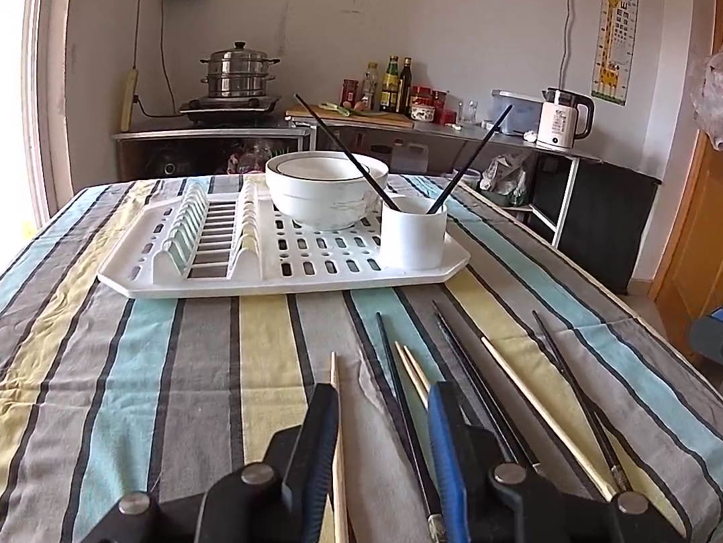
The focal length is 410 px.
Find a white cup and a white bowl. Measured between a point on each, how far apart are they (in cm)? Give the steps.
White cup: at (411, 236), depth ≈ 40.8 cm
White bowl: at (317, 188), depth ≈ 44.5 cm
Difference across the image ≈ 11.6 cm
Depth difference = 44.5 - 40.8 = 3.7 cm
Straight-line distance = √(difference across the image² + depth difference²) = √(11.6² + 3.7²) = 12.2 cm
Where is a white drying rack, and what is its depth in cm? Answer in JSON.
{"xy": [202, 242], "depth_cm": 45.0}
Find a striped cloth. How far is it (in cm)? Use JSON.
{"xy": [71, 394], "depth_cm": 22.8}
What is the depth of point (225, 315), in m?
0.339
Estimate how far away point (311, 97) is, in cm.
166.6
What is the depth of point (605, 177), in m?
1.747
